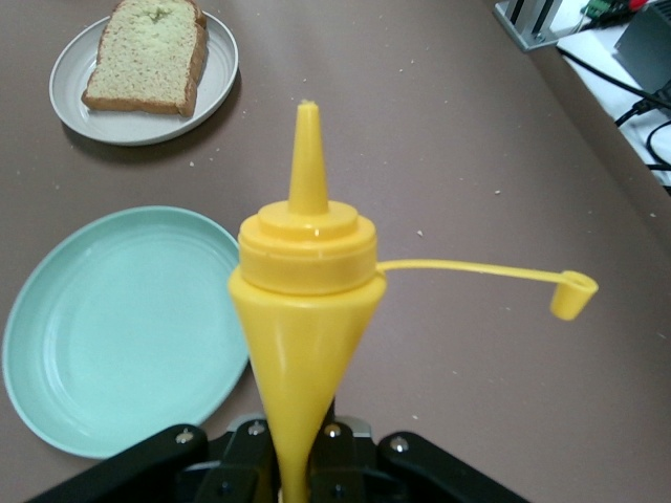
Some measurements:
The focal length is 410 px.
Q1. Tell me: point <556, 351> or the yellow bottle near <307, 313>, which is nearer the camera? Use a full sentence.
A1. From the camera's viewpoint, the closer of point <556, 351> and the yellow bottle near <307, 313> is the yellow bottle near <307, 313>.

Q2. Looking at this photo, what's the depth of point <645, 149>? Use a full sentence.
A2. The estimated depth of point <645, 149> from the camera is 40 cm.

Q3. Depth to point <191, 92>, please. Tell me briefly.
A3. Point <191, 92> has a depth from the camera of 42 cm.

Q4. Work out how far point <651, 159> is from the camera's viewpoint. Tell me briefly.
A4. The distance between the lens and point <651, 159> is 40 cm.

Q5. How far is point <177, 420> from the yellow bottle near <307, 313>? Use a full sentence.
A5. The direct distance between point <177, 420> and the yellow bottle near <307, 313> works out to 25 cm.

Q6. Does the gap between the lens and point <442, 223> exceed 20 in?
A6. No.

